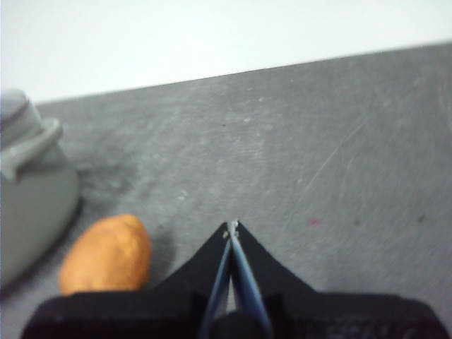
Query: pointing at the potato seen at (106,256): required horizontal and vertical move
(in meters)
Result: left 0.096 metres, down 0.081 metres
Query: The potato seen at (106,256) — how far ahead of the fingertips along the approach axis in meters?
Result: 0.091 metres
